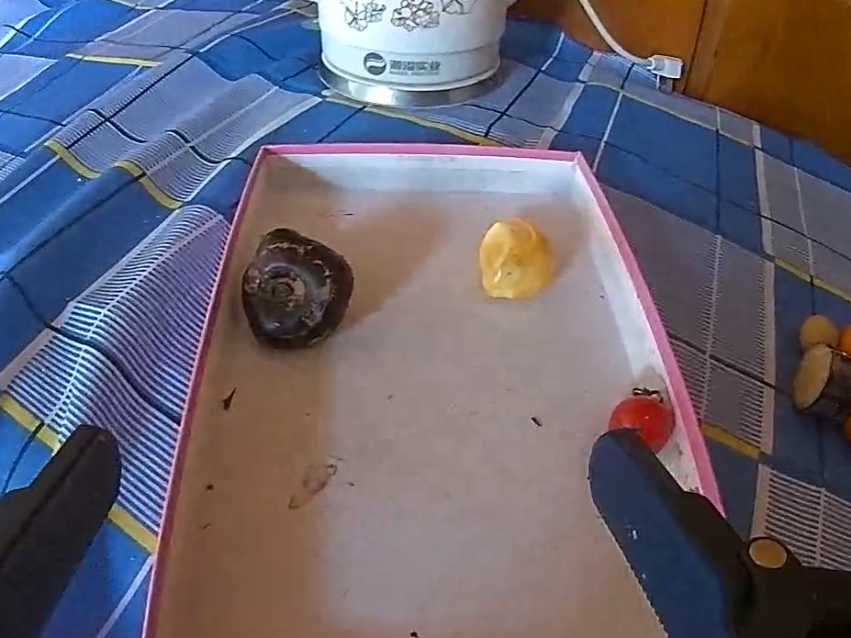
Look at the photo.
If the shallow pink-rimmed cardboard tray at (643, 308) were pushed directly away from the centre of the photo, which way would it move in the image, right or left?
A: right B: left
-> A
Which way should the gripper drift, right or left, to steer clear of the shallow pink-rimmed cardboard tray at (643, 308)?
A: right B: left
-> B
